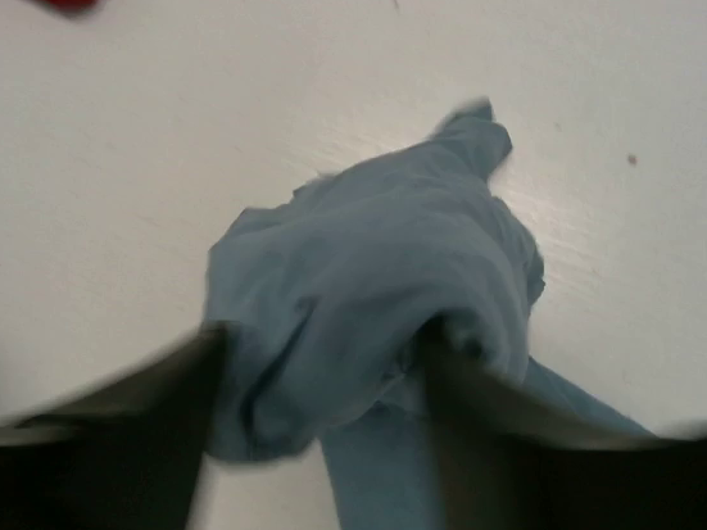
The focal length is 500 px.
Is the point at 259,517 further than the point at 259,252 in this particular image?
Yes

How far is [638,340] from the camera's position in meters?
0.360

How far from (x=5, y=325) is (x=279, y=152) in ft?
0.980

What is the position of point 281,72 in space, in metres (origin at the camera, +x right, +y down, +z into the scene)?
(-0.058, -0.155, 0.408)

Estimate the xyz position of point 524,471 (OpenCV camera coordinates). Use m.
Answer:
(0.019, 0.023, 0.056)

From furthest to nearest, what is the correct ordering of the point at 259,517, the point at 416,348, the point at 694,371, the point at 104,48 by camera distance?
1. the point at 104,48
2. the point at 259,517
3. the point at 694,371
4. the point at 416,348

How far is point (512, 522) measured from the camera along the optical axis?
6.1 cm

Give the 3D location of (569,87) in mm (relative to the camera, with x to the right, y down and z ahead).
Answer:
(157, -129, 371)

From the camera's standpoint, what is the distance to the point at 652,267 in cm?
35.9

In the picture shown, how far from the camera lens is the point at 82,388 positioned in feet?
1.418

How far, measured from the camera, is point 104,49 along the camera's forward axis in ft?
1.429

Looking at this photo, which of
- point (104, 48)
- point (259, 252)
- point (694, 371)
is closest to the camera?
point (259, 252)

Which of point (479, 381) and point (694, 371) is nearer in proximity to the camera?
point (479, 381)

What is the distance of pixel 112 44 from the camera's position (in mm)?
435

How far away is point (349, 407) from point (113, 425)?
0.265ft

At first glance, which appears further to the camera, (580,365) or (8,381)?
(8,381)

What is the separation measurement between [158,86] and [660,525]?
465 millimetres

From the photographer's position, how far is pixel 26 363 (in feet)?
1.451

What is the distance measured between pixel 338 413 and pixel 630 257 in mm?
302

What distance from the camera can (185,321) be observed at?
0.417 metres

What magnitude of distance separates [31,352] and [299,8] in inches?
14.93

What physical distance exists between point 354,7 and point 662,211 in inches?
10.90

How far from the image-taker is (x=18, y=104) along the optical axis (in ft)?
1.474
